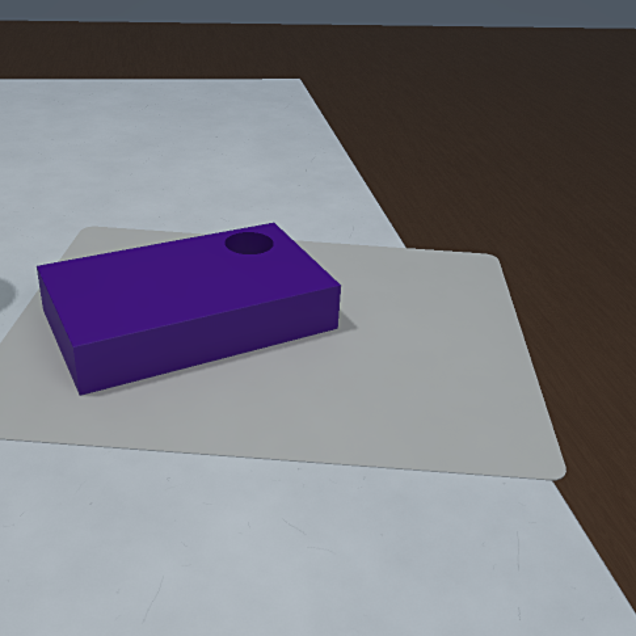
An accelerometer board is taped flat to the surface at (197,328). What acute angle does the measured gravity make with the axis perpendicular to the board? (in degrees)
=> 90°
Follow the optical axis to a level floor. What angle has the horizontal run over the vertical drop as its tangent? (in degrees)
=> 57°
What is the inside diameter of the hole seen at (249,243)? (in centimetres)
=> 4.1cm
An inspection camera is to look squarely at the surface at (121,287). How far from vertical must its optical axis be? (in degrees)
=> 0°
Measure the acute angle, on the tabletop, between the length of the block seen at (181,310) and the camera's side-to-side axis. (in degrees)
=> 28°
